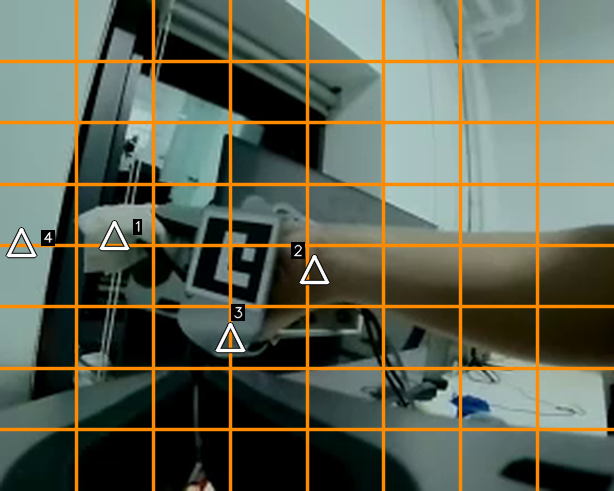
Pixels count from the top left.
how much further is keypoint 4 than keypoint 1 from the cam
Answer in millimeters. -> around 216 mm
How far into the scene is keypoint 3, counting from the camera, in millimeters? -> around 190 mm
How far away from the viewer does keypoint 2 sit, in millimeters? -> around 194 mm
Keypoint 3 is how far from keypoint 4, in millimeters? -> around 544 mm
